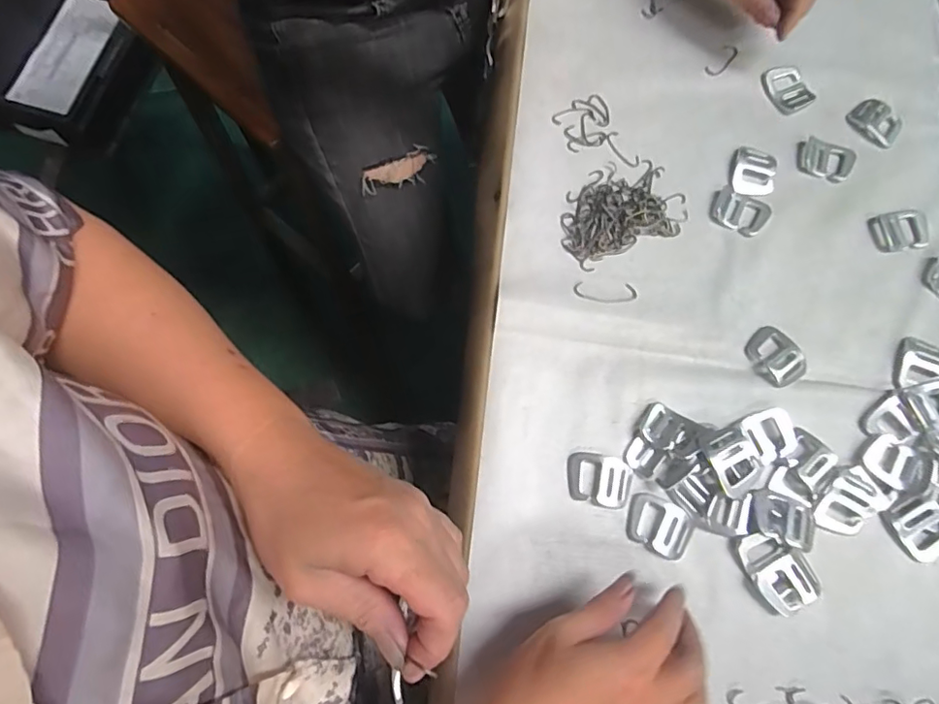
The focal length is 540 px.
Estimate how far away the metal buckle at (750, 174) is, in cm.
45.5
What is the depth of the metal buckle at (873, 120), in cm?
47.1
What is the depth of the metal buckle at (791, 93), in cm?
47.9
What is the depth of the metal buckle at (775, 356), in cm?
41.3
